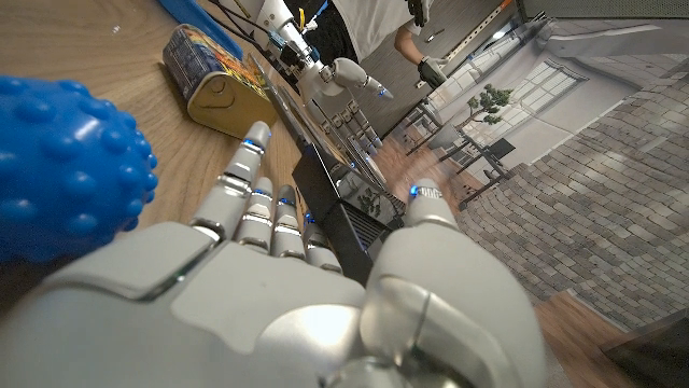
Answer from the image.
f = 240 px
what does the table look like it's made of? it looks like wood, or something with a wood-grain finish.
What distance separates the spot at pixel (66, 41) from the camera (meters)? 0.173 m
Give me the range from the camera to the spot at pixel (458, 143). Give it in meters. 0.842 m
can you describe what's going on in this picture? a robot hand with pale grey panels and shiny metal joints reaches over a wooden table, next to a bumpy blue ball and a colorful tin. a dark, glossy object sits by its fingers, and part of someone in a white top and gloves is visible at the top. on the right there's a grey brick-like surface and a small tree by a window.
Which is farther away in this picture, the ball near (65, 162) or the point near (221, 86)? The point near (221, 86)
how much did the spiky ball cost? can't tell from the photo.
